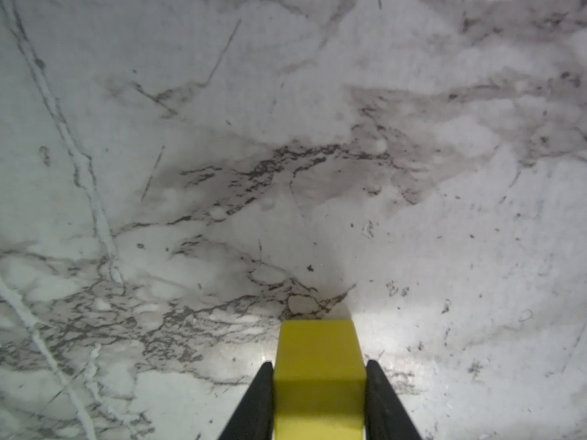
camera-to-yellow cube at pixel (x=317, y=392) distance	8.4 centimetres
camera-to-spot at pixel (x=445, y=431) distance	12.1 centimetres
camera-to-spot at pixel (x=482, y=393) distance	11.6 centimetres
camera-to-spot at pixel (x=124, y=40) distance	9.8 centimetres
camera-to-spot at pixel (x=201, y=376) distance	12.1 centimetres
